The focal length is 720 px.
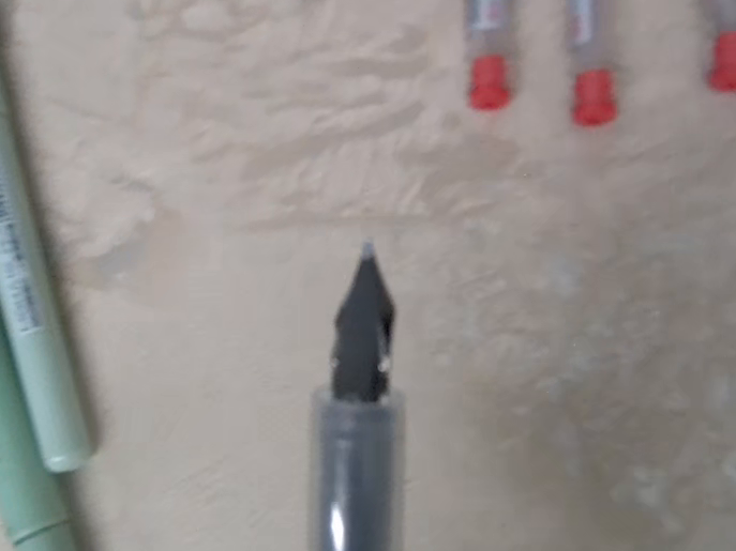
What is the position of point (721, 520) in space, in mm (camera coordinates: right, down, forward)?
(63, 42, 130)

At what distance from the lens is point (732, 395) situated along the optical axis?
132mm

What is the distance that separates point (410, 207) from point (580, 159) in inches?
1.35

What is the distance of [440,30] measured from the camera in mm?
156

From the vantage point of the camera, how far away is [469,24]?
0.503 feet

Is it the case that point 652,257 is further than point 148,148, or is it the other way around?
point 148,148

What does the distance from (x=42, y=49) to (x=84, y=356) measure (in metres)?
0.073

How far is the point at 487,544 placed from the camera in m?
0.139

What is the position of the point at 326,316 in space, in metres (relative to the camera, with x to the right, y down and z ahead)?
(-0.009, 0.008, 0.153)

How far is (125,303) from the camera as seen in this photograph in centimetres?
16.5

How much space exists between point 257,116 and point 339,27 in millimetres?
25

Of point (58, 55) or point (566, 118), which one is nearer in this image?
point (566, 118)

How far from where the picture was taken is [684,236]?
138mm

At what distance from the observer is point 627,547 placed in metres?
0.133

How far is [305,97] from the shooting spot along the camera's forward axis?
0.161 m

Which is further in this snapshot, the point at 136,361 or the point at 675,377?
the point at 136,361

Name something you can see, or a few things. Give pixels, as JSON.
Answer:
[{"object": "uncapped gold-bronze pen", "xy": [356, 468]}]

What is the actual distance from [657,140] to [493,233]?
35 mm
